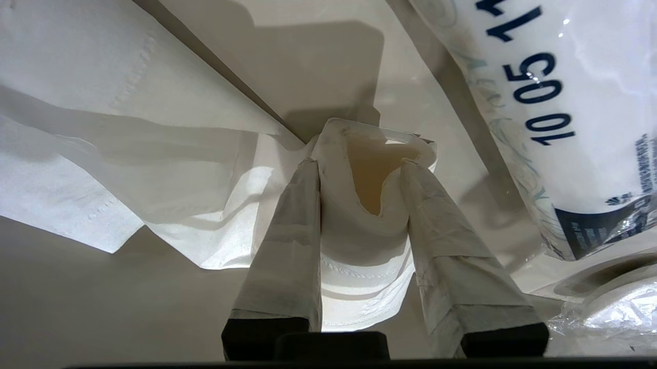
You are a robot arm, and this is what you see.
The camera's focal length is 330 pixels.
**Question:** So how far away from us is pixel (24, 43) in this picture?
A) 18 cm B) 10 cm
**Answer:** B

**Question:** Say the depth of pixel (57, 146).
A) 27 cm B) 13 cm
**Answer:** B

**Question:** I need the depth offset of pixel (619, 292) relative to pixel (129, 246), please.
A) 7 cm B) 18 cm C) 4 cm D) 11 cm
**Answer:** D

